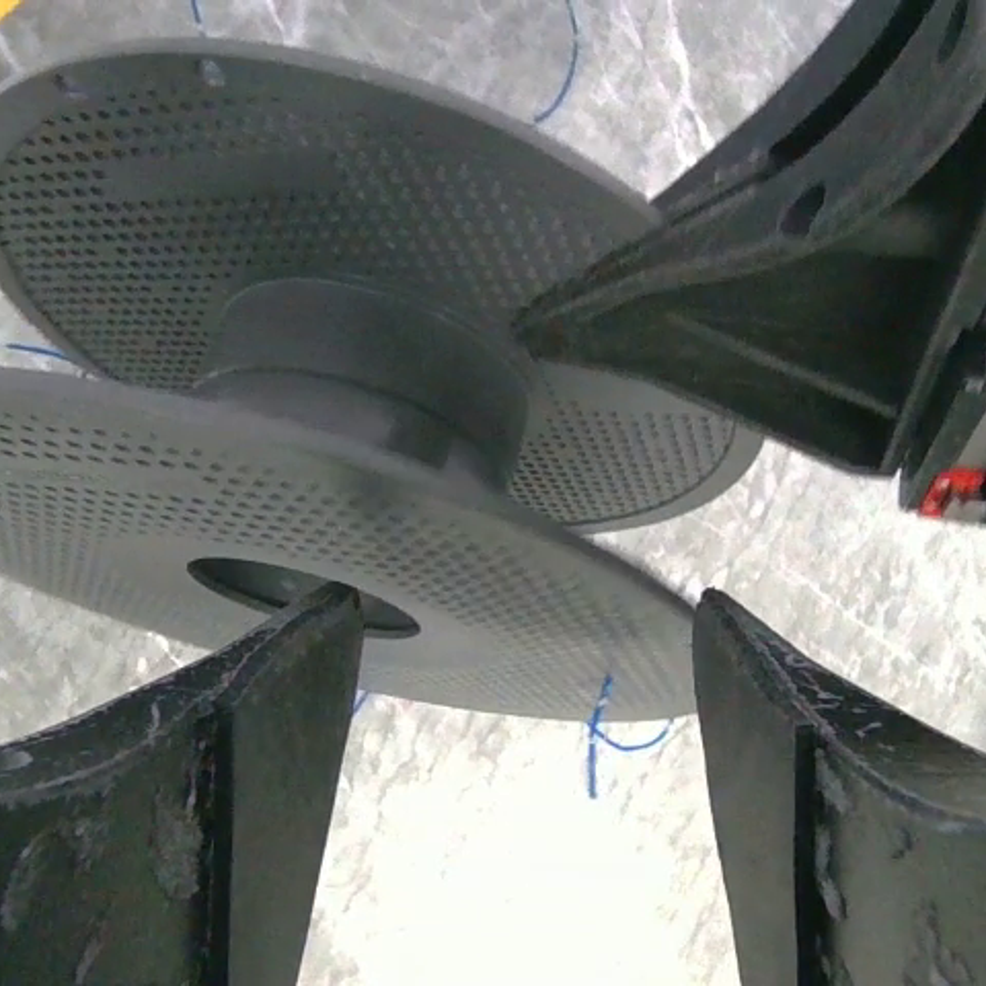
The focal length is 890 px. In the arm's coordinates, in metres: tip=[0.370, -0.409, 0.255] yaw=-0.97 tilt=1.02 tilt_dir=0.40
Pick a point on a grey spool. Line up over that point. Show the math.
Grey spool: pixel (190, 173)
Where the gripper would land: (519, 602)
Gap right in the picture: about -0.059 m
Gap up in the picture: about 0.080 m
Picture right, in the arm's axes = (cos(yaw), sin(yaw)) = (cos(-0.97), sin(-0.97)) = (0.565, -0.825)
Picture up, in the arm's axes = (-sin(yaw), cos(yaw)) = (0.825, 0.565)
Move = gap right * picture right + gap up * picture up = -0.059 * (0.565, -0.825) + 0.080 * (0.825, 0.565) = (0.033, 0.094) m
Goal = tip + move = (0.370, -0.409) + (0.033, 0.094) = (0.403, -0.315) m
Length of the move = sqrt(0.033^2 + 0.094^2) = 0.100 m
Lined up to begin with (within 0.02 m)? 0.100 >= 0.02, so no
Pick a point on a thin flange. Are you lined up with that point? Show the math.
Thin flange: pixel (87, 483)
Where the gripper would land: (519, 602)
Gap right in the picture: about -0.070 m
Gap up in the picture: about 0.019 m
Picture right, in the arm's axes = (cos(yaw), sin(yaw)) = (cos(-0.97), sin(-0.97)) = (0.565, -0.825)
Picture up, in the arm's axes = (-sin(yaw), cos(yaw)) = (0.825, 0.565)
Move = gap right * picture right + gap up * picture up = -0.070 * (0.565, -0.825) + 0.019 * (0.825, 0.565) = (-0.024, 0.068) m
Goal = tip + move = (0.370, -0.409) + (-0.024, 0.068) = (0.346, -0.341) m
Length of the move = sqrt((-0.024)^2 + 0.068^2) = 0.072 m
Lined up (within 0.02 m)? 0.072 >= 0.02, so no
